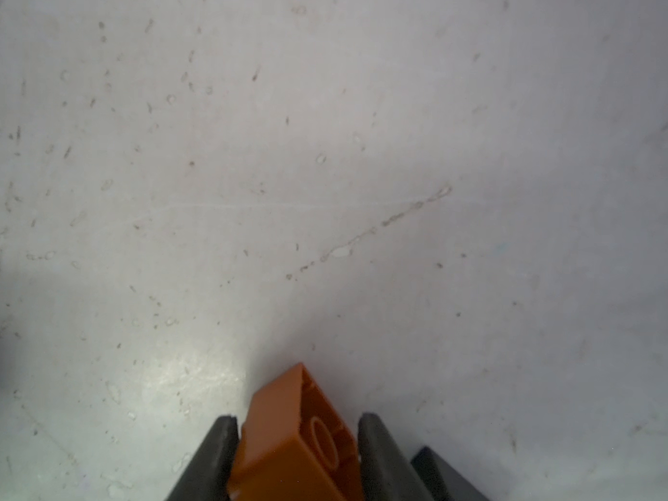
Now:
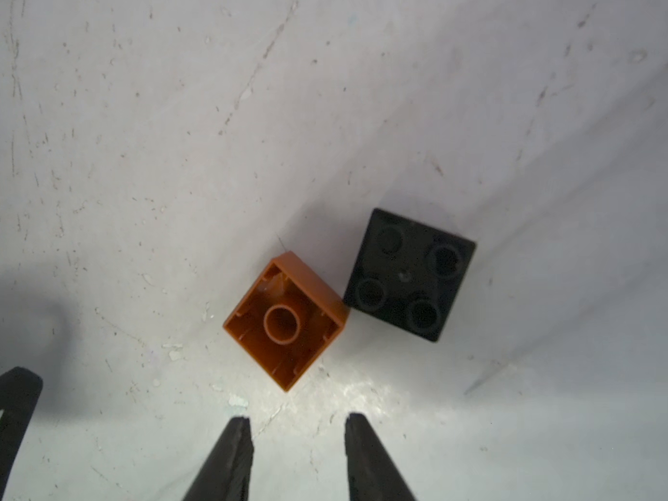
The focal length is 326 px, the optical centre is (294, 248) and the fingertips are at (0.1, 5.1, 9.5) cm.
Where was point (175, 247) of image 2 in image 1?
[168, 373]
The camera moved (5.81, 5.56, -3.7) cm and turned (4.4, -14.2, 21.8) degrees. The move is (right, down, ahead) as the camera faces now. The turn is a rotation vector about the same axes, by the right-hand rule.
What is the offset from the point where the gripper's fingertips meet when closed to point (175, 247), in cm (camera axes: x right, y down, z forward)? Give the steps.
Match in image 1: (168, 373)
Lens distortion: small
Without the rotation = (168, 373) rotated by (-4.4, 14.2, -21.8) degrees = (308, 419)
Disparity in y = 419 − 247 = 172 px
Pixels from centre = 419 − 248 = 171 px
Depth = (focal length × move down − pixels from centre × move ahead) ÷ disparity = (326 × 5.56 − 171 × (-3.7)) ÷ 172 = (1812.56 − (-632.7)) ÷ 172 = 2445.26 ÷ 172 = 14.2 cm
Right of the camera = (x − centre x) × depth ÷ focal length = (175 − 294) × 14.2 ÷ 326 = -5.2 cm
Down from the camera = (y − centre y) × depth ÷ focal length = (247 − 248) × 14.2 ÷ 326 = 0.0 cm
Offset = (right, down, depth) − fingertips = (-5.2, 0.0, 14.2) − (0.1, 5.1, 9.5) = (-5.3, -5.1, 4.7) cm
Between the fingers? no
